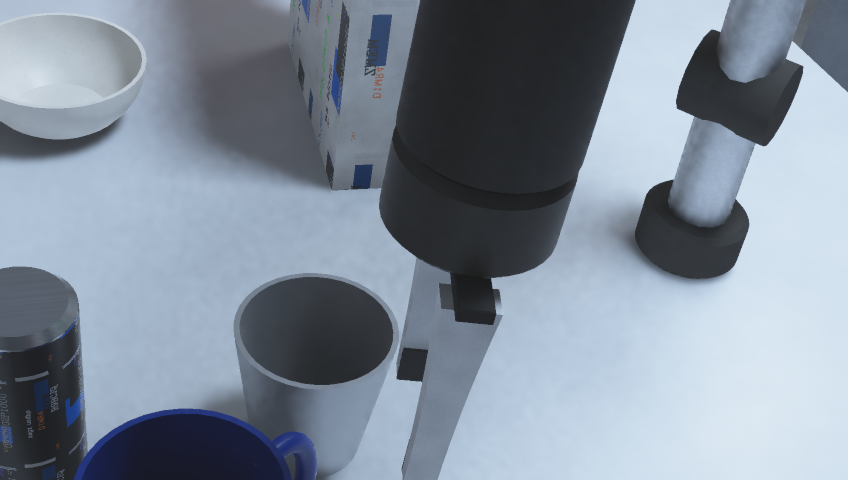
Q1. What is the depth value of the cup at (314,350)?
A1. 69.9 centimeters

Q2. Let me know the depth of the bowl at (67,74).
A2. 91.1 centimeters

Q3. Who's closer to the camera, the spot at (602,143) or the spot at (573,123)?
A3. The spot at (573,123)

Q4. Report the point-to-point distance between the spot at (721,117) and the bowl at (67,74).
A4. 45.5 centimeters

